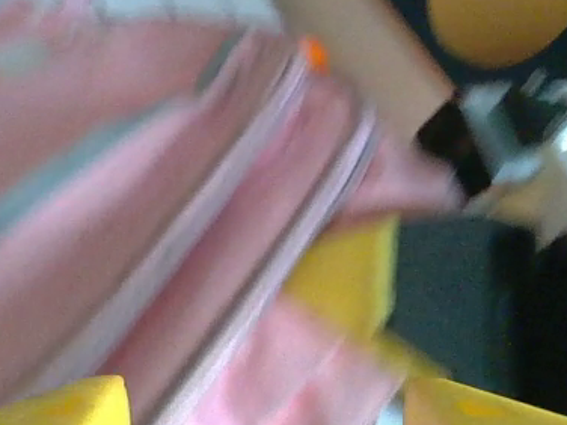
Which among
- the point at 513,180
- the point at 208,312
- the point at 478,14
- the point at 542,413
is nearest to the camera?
the point at 542,413

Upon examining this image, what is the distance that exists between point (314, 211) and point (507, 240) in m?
0.064

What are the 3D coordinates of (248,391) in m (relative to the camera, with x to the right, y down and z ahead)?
(-0.011, 0.056, 0.189)

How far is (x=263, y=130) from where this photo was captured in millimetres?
212

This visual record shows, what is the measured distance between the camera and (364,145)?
8.56 inches

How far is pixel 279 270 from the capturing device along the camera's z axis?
188mm

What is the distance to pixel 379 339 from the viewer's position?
0.175m

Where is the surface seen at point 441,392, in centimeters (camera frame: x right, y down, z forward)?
(2.2, 2.5, 8.6)

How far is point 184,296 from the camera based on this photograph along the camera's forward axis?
18.0 centimetres

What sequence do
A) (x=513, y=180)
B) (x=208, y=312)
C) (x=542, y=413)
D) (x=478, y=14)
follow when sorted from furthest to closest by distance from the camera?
(x=478, y=14)
(x=513, y=180)
(x=208, y=312)
(x=542, y=413)

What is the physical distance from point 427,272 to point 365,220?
0.029m

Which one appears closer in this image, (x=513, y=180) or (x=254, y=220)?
(x=254, y=220)

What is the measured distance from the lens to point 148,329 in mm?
175

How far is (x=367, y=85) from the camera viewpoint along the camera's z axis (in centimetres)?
79.2

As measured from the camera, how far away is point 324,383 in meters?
0.196

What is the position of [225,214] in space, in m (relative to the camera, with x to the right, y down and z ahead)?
(-0.019, 0.001, 0.197)

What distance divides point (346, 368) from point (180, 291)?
61 mm

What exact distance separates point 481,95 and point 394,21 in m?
0.566

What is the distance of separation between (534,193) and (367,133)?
65mm

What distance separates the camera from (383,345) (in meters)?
0.179

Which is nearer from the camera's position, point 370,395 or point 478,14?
point 370,395

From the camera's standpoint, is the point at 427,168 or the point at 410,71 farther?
the point at 410,71
